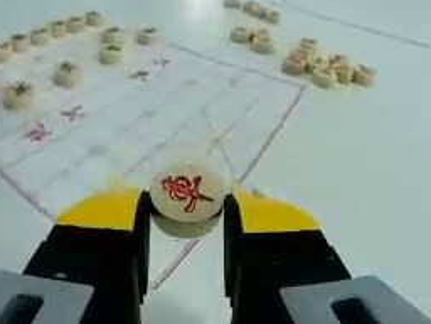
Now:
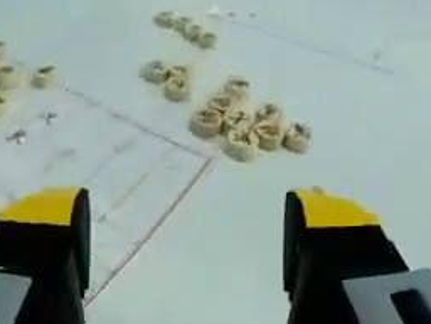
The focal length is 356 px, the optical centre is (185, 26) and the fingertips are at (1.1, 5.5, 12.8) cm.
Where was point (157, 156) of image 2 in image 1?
[262, 85]
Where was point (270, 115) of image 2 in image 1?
[339, 60]
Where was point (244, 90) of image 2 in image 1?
[315, 46]
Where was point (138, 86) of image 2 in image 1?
[229, 44]
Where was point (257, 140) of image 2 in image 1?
[335, 74]
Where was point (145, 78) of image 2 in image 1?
[232, 39]
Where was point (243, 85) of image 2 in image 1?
[313, 42]
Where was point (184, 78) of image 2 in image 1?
[266, 37]
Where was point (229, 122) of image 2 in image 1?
[312, 63]
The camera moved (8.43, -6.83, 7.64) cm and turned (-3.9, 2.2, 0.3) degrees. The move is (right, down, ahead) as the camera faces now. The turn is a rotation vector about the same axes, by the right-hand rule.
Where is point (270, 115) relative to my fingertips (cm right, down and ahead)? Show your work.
In image 1: (339, 60)
Lens distortion: noticeable, but triangulation still works here
Corrected for the turn = (339, 60) rotated by (3.9, -2.2, -0.3) degrees = (323, 35)
Shift in y = 35 - 115 = -80 px
Pixels from centre = 35 - 26 = 9 px
Depth = (focal length × move down - pixels from centre × move ahead) / shift = (356 × (-6.83) - 9 × 7.64) / (-80) = (-2431.48 - 68.76) / (-80) = -2500.24 / (-80) = 31.3 cm
Right of the camera ≈ 7.7 cm
Down from the camera ≈ 8.1 cm
Offset = (right, down, depth) - fingertips = (7.7, 8.1, 31.3) - (1.1, 5.5, 12.8) = (6.6, 2.6, 18.5) cm
Between the fingers? no
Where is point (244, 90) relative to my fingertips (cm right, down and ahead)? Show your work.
In image 1: (315, 46)
Lens distortion: small
Corrected for the turn = (315, 46) rotated by (3.9, -2.2, -0.3) degrees = (300, 21)
Shift in y = 21 - 90 = -69 px
Pixels from centre = 21 - 26 = -5 px
Depth = (focal length × move down - pixels from centre × move ahead) / shift = (356 × (-6.83) - (-5) × 7.64) / (-69) = (-2431.48 - (-38.2)) / (-69) = -2393.28 / (-69) = 34.7 cm
Right of the camera ≈ 5.9 cm
Down from the camera ≈ 6.3 cm
Offset = (right, down, depth) - fingertips = (5.9, 6.3, 34.7) - (1.1, 5.5, 12.8) = (4.8, 0.8, 21.9) cm
Between the fingers? no
